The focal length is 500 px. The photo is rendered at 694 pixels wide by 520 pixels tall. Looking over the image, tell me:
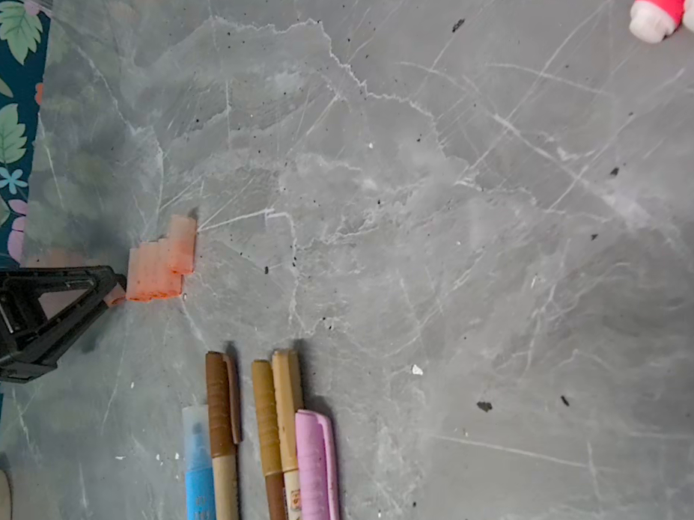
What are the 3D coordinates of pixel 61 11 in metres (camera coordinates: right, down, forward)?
(-0.353, -0.289, 0.771)

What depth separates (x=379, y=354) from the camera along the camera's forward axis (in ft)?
0.75

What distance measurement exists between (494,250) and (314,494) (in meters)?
0.13

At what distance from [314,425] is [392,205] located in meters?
0.10

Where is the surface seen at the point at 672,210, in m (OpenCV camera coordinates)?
(0.102, -0.015, 0.145)

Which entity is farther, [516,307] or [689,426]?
[516,307]

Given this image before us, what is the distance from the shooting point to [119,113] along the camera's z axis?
1.783 feet

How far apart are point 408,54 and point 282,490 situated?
0.21 meters

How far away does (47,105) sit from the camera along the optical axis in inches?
29.34

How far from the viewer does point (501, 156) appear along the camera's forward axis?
199 millimetres

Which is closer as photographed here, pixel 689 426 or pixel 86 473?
pixel 689 426

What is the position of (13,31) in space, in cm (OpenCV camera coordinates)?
(-41.8, -26.9, 79.1)

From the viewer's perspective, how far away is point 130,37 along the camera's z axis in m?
0.56

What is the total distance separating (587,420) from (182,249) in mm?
295

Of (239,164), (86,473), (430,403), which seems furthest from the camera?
(86,473)

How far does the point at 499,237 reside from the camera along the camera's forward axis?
191 mm

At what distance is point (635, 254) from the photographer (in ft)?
0.49

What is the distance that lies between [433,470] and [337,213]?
132 millimetres

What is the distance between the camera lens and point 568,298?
16.5 centimetres

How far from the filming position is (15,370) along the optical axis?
40.7 cm

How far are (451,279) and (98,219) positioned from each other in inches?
16.93

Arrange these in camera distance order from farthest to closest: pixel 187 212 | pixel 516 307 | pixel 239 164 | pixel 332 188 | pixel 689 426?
1. pixel 187 212
2. pixel 239 164
3. pixel 332 188
4. pixel 516 307
5. pixel 689 426
